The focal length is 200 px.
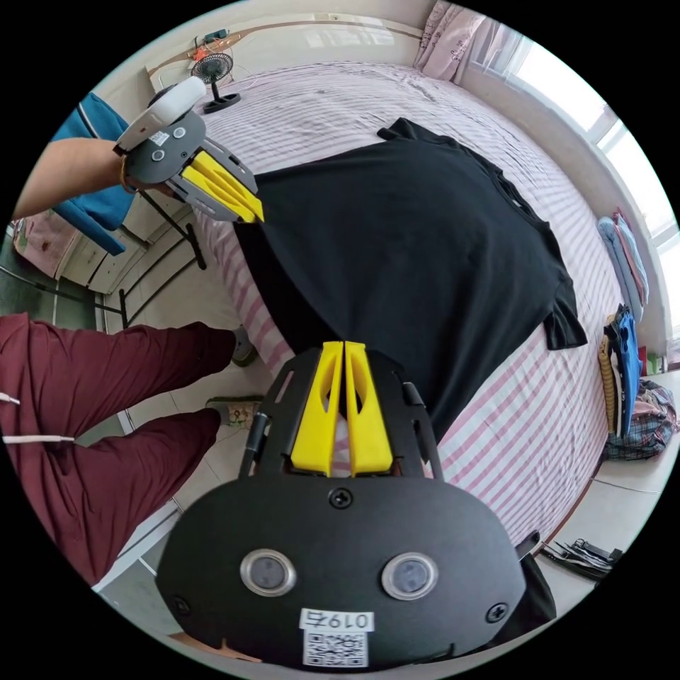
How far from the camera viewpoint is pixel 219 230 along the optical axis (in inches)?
11.04

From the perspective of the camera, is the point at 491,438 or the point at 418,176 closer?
the point at 491,438

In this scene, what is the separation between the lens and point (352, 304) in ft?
0.814

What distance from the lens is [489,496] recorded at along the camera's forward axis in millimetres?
222

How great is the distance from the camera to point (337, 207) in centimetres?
26.9

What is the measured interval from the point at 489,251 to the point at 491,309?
0.115 m

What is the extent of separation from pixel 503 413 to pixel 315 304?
1.114 feet

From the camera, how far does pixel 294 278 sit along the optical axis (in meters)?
0.248

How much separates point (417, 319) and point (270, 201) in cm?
29.9

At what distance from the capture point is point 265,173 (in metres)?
0.277

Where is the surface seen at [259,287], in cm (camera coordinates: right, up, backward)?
(-11.3, 7.8, -25.0)

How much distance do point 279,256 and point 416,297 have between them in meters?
0.196

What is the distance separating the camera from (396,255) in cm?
26.4

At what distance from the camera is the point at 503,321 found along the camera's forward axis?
0.856 ft

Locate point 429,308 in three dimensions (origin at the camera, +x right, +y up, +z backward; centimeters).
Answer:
(12.0, 5.1, -25.7)

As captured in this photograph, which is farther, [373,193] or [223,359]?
[223,359]

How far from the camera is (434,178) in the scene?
29.6 cm

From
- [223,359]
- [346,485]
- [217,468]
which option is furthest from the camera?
[217,468]

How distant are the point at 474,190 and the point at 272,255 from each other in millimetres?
455

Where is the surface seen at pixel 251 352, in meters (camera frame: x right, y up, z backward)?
(-0.382, -0.029, -0.784)

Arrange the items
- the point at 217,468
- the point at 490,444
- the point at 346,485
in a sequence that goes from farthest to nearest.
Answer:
the point at 217,468
the point at 490,444
the point at 346,485

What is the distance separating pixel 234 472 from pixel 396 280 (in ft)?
3.594
